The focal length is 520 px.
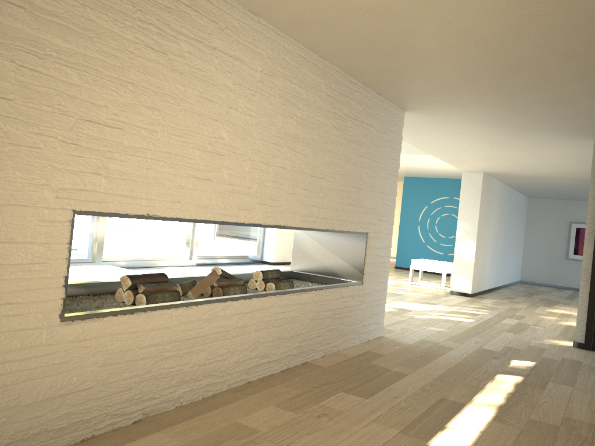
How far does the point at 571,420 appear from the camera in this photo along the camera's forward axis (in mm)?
2779

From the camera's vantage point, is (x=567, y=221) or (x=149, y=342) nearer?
(x=149, y=342)

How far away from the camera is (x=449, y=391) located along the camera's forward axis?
3076 mm

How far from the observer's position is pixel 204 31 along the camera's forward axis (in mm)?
2348

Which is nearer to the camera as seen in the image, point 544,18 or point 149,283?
point 544,18

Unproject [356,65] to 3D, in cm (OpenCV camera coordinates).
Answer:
(38, -97, 332)

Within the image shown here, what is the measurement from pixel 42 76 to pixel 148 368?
4.09 ft

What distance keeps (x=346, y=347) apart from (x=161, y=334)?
1.92m

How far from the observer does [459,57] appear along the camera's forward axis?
9.76ft

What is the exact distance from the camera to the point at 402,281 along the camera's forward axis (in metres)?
9.38

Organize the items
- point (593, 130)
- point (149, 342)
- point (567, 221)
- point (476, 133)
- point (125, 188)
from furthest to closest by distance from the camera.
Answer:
point (567, 221) → point (476, 133) → point (593, 130) → point (149, 342) → point (125, 188)

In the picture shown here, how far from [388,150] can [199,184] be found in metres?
2.23

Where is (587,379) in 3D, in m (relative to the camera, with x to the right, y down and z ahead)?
(2.07, 1.16, 3.68)

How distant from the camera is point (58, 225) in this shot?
182 cm

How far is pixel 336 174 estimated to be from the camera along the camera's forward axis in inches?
138

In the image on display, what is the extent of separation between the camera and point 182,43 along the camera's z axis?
2240 mm

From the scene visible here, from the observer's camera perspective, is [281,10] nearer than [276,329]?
Yes

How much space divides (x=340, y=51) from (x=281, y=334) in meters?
1.73

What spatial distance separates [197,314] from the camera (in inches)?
96.9

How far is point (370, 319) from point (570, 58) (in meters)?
2.37

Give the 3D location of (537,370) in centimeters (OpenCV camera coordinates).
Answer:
(176, 113, 378)

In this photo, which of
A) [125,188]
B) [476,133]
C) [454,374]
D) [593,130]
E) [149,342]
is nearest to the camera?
[125,188]

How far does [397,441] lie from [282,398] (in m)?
0.66
